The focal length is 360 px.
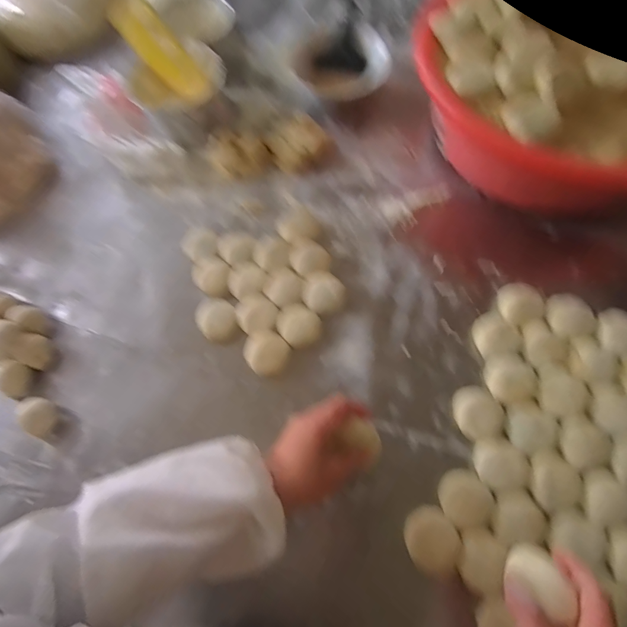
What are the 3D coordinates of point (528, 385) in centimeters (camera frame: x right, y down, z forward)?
(26.0, 8.7, 44.1)

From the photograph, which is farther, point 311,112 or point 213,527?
point 311,112

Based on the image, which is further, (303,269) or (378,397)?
(303,269)

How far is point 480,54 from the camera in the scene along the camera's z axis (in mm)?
463

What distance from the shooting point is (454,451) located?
0.436 m

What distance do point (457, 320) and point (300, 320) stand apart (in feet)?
0.699

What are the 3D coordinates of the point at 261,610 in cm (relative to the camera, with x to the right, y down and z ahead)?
(-8.5, 48.6, 59.5)

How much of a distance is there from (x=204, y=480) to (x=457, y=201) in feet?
1.692

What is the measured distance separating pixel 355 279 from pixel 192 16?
572 millimetres

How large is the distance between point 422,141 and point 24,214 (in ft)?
2.248

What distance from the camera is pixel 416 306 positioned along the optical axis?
1.674 ft

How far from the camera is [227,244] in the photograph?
21.55 inches

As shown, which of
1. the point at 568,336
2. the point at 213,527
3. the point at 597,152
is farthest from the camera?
the point at 568,336

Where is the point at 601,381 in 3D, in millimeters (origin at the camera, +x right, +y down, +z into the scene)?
(345, 82, 435)

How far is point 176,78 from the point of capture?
63.3cm

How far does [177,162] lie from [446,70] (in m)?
0.423

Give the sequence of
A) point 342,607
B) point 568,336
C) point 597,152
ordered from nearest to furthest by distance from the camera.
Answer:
point 597,152 < point 568,336 < point 342,607

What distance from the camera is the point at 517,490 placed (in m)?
0.402

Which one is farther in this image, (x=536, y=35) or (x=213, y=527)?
(x=536, y=35)

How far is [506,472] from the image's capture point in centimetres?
40.6

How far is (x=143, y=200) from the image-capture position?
59.8 centimetres

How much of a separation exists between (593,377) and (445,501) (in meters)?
0.233

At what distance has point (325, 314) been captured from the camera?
0.508 meters
